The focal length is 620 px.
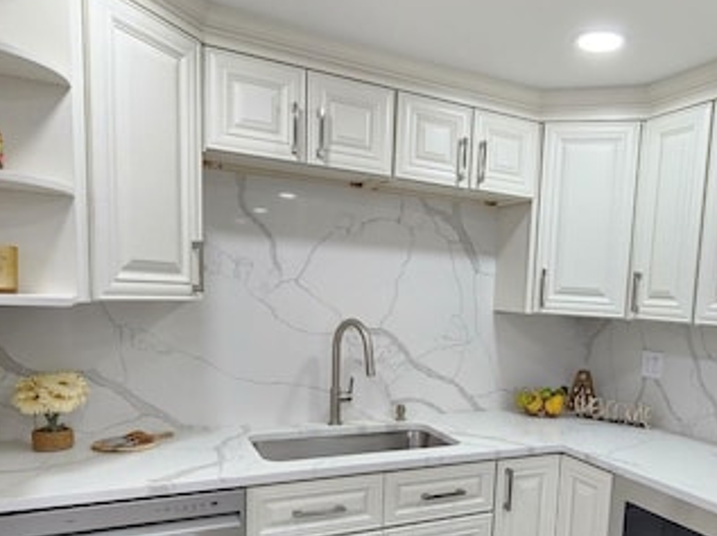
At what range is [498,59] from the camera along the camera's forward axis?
2.29m

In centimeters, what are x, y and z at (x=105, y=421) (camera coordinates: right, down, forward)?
(-84, 55, 230)

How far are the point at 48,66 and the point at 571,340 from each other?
2.28 metres

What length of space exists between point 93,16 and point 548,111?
1574mm

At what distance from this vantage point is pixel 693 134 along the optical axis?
2135 millimetres

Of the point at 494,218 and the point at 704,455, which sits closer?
the point at 704,455

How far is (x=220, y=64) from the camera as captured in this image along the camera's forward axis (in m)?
2.19

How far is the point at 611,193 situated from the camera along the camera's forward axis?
241 centimetres

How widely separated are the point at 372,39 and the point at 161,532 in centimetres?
166

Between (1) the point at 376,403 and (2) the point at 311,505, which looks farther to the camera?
(1) the point at 376,403

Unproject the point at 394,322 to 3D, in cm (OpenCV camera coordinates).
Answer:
(17, 24, 268)

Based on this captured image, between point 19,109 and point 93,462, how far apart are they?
957 millimetres

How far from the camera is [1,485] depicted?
1.74m

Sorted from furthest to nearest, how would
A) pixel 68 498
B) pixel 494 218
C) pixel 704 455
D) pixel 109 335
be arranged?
pixel 494 218, pixel 109 335, pixel 704 455, pixel 68 498

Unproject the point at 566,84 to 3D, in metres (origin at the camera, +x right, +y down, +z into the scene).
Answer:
(0.83, -0.71, 2.46)

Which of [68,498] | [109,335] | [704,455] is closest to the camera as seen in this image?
[68,498]

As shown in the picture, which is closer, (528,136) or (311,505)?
(311,505)

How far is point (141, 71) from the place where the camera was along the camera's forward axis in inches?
78.4

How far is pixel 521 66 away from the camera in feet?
7.62

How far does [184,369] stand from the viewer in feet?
7.96

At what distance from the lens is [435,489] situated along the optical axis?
201cm

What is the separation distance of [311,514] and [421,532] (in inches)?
15.4

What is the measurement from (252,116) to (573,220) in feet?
4.10
